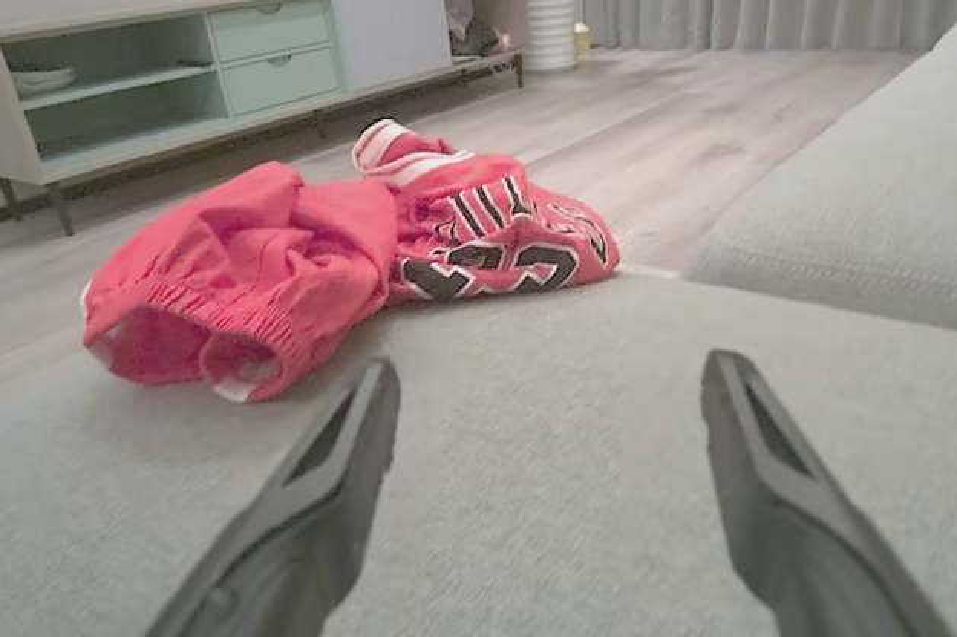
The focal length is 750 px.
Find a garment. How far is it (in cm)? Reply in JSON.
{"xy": [227, 300], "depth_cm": 34.6}
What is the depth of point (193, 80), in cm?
219.6
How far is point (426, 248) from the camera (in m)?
0.49
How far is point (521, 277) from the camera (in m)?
0.45
